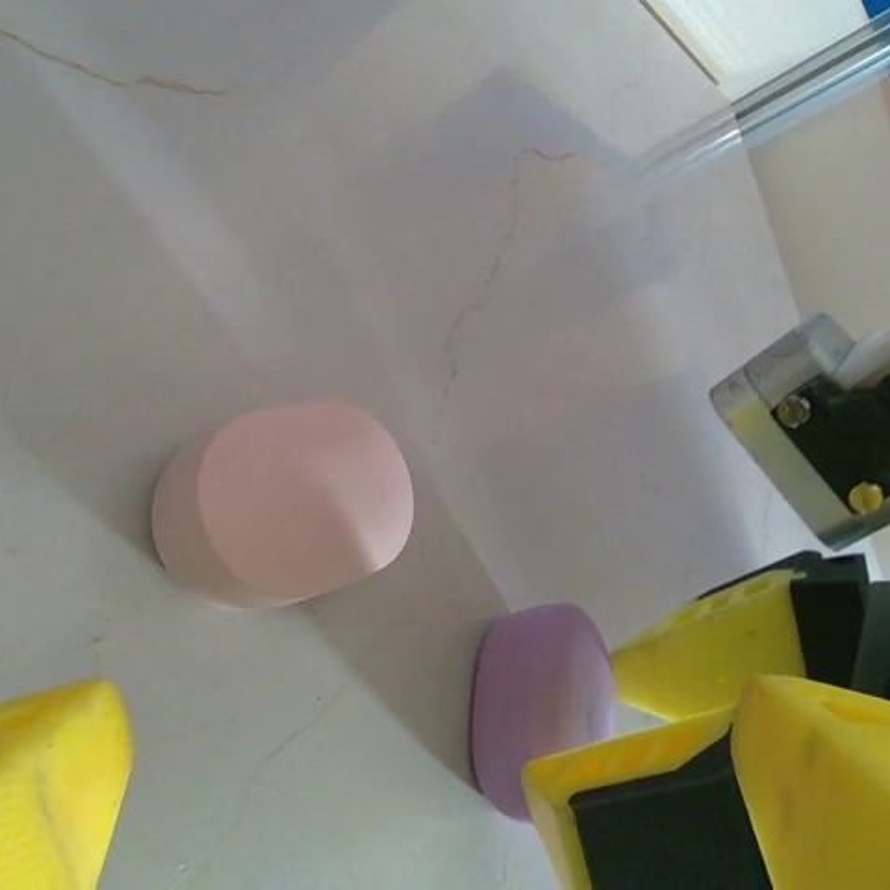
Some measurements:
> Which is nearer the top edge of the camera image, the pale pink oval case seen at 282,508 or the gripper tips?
The pale pink oval case seen at 282,508
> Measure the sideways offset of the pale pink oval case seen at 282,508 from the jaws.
Left by 3 centimeters
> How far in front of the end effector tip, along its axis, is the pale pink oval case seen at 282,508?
6 centimeters
